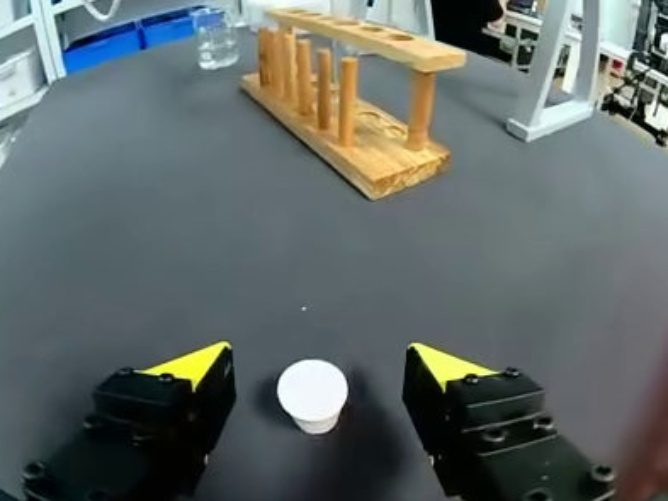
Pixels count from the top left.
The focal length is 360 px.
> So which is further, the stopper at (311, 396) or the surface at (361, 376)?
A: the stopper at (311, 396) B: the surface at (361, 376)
B
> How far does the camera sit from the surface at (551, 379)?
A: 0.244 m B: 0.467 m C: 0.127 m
C
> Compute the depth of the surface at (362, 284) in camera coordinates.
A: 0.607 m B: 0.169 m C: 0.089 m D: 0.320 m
B
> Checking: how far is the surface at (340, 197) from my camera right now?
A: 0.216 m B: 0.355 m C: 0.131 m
A
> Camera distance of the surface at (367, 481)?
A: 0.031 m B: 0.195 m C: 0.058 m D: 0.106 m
D
